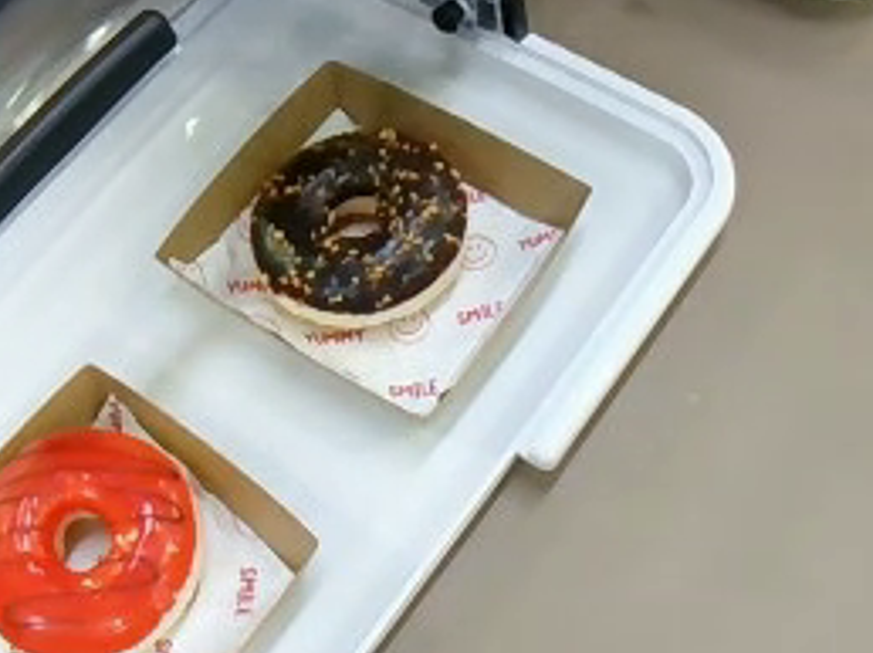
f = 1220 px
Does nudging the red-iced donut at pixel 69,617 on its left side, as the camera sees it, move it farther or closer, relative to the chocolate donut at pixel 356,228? closer
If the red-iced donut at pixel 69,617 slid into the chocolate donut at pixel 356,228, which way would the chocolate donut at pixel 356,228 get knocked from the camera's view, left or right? right
